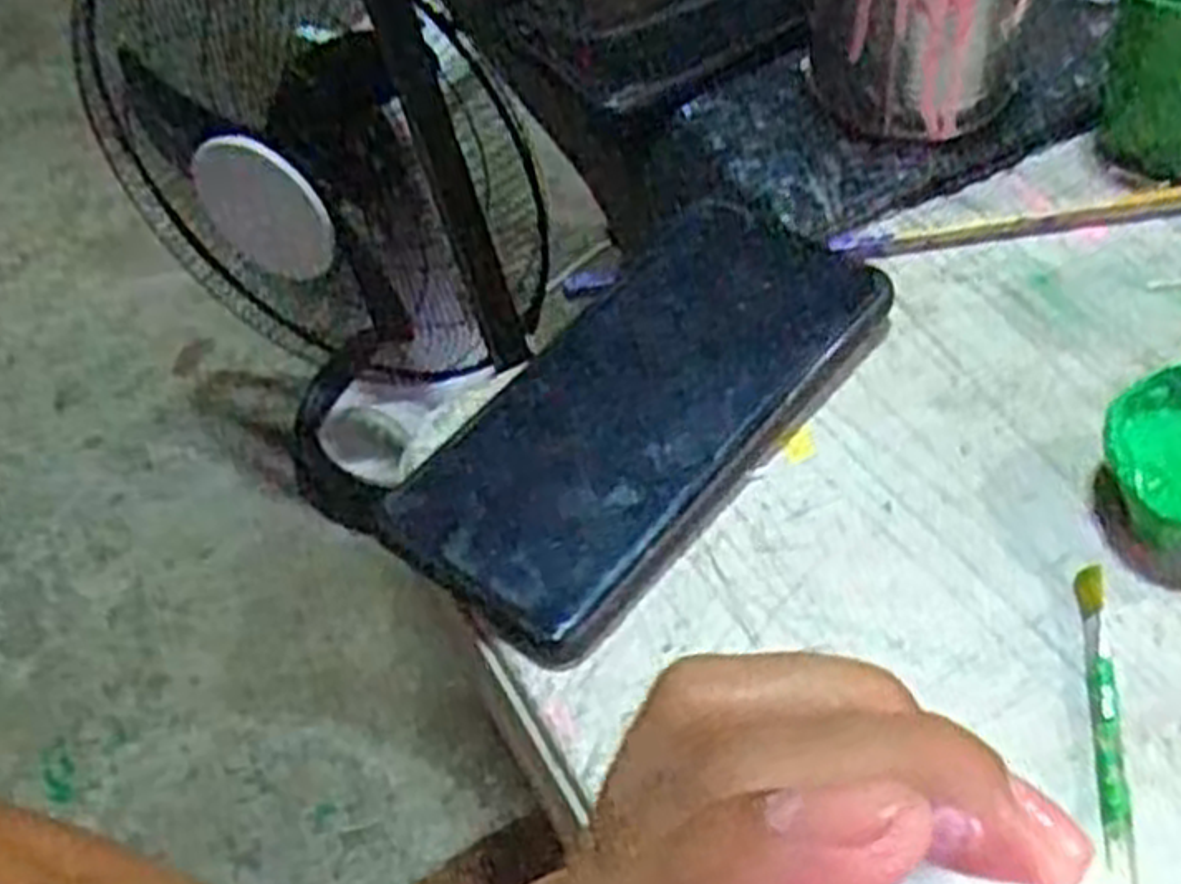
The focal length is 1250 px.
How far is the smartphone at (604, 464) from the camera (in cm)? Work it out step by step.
Edge pixels: (460, 604), (819, 246)
Actual span across the view ≈ 15.0 cm
Span in the image = √((819 - 460)² + (604 - 246)²) = 507 px
Distance from the camera = focal length × actual span / span in the image = 1250 × 15.0 / 507 = 37.0 cm
